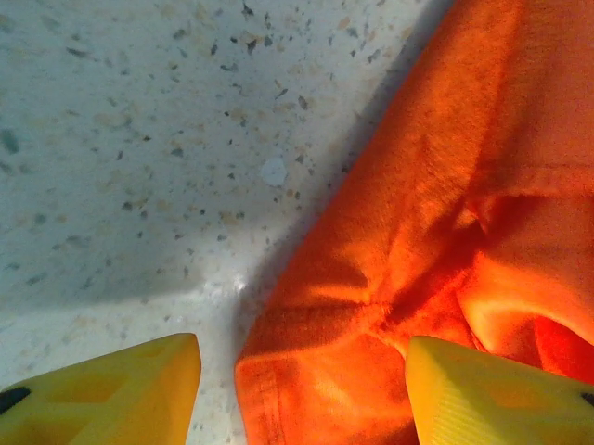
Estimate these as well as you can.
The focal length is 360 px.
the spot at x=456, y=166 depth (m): 0.104
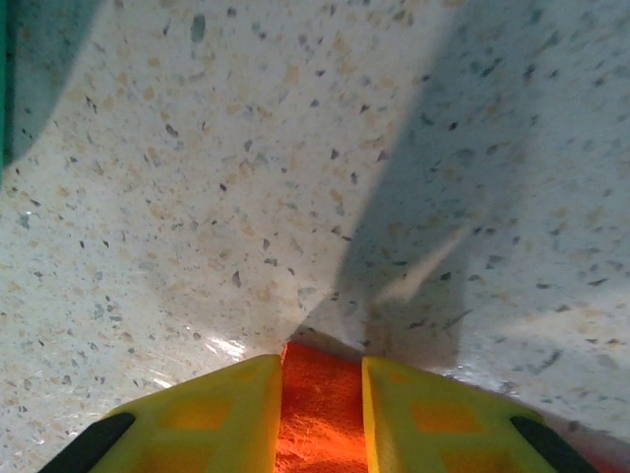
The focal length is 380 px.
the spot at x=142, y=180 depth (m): 0.093
